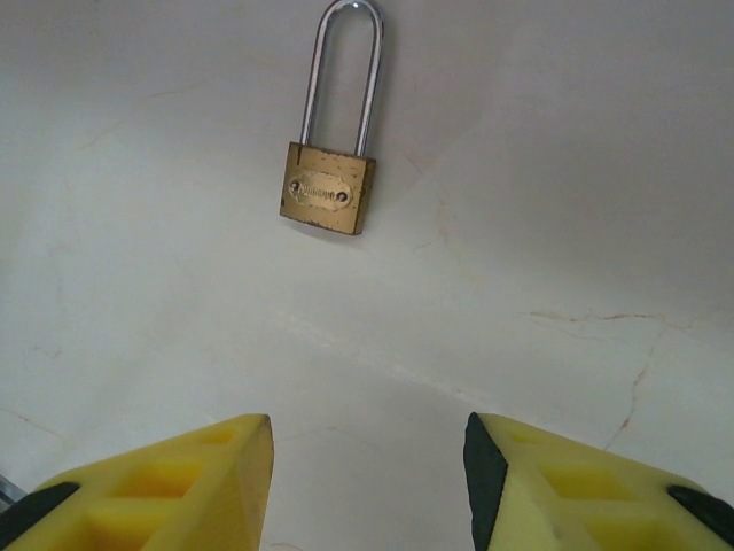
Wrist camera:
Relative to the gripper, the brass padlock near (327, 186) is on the left.
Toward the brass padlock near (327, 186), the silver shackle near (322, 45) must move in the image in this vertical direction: down.
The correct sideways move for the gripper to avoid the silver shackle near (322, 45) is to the right.
